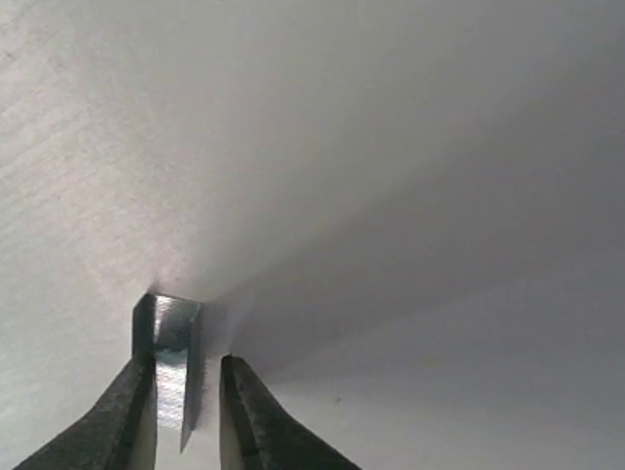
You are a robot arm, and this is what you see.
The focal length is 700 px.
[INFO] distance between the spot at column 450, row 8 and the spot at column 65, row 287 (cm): 9.2
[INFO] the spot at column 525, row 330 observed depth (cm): 13.5
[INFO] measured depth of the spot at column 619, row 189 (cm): 12.3
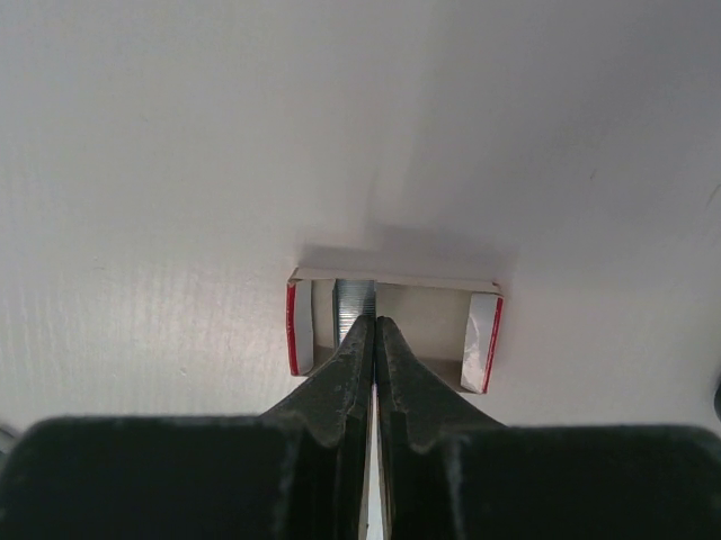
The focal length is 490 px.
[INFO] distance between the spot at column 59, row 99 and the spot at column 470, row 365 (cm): 15.6
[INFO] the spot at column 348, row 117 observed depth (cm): 14.2
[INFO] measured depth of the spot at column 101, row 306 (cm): 18.1
